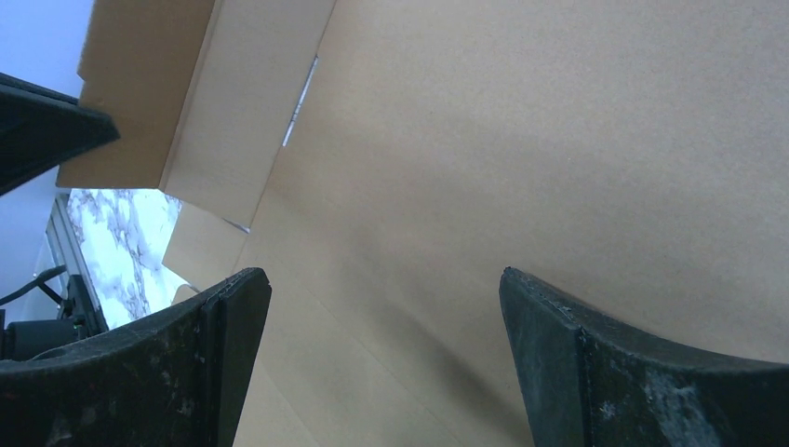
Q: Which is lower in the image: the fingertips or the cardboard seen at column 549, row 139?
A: the fingertips
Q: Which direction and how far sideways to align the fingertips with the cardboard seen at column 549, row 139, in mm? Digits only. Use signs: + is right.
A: 63
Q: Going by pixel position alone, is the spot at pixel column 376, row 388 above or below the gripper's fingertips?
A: below
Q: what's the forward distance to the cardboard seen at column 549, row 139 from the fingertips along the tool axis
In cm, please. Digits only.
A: 4
